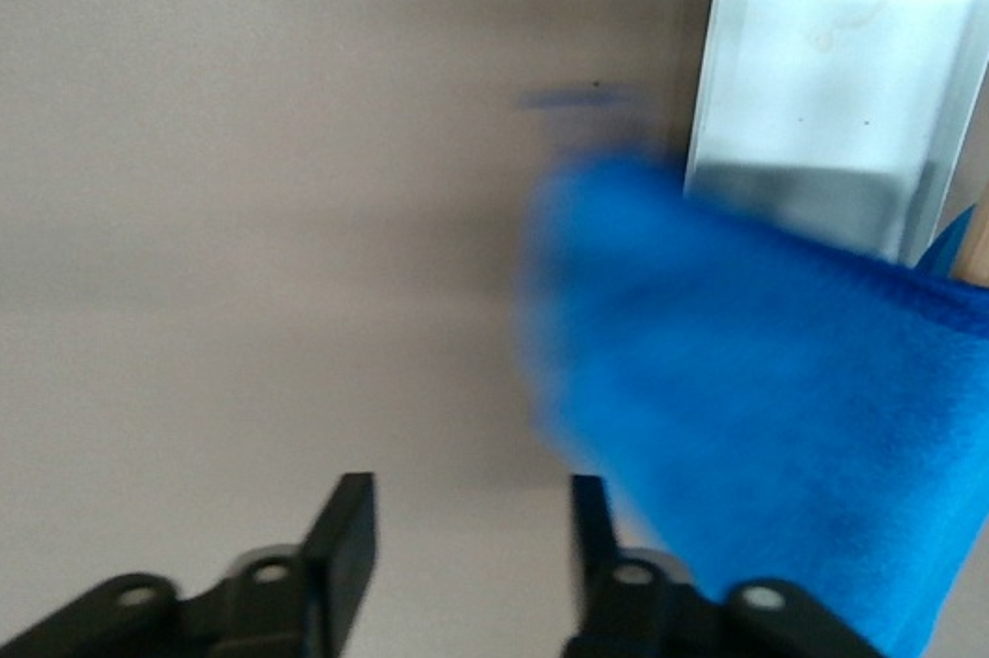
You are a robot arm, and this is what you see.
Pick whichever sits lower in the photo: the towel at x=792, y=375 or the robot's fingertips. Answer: In the photo, the robot's fingertips appear lower than the towel at x=792, y=375.
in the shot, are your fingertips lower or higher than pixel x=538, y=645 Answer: In the shot, the fingertips appear higher than pixel x=538, y=645.
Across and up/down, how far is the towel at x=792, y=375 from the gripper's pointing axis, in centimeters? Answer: Go 9.5cm to the right and 2.5cm up.
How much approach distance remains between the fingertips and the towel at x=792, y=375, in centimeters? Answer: Around 6.0cm forward.
